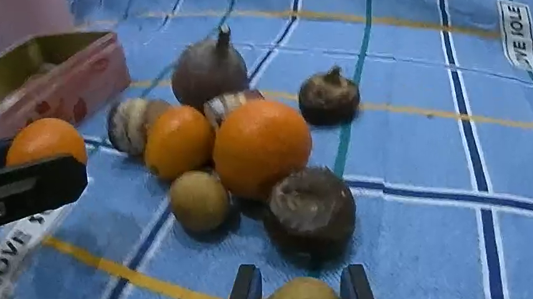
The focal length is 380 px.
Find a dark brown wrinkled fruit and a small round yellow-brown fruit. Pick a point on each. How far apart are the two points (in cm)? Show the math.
Dark brown wrinkled fruit: pixel (329, 98), depth: about 22.4 cm
Small round yellow-brown fruit: pixel (197, 196), depth: about 15.9 cm
Offset in the image plane: about 8.3 cm
Depth offset = 22.4 - 15.9 = 6.5 cm
Straight-line distance = sqrt(offset in the image plane^2 + depth offset^2) = sqrt(8.3^2 + 6.5^2) = 10.5 cm
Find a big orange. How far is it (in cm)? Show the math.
Position in the image: (263, 140)
Edges: (220, 178), (298, 113)
Size in pixels = sqrt((298 - 220)^2 + (178 - 113)^2) = 102 px
True size: about 4.5 cm
Depth = focal length * true size / size in pixels = 380 * 4.5 / 102 = 16.8 cm
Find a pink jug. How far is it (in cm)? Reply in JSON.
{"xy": [20, 2], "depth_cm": 36.4}
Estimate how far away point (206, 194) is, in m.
0.160
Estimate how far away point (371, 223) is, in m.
0.169
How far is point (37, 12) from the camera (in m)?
0.387
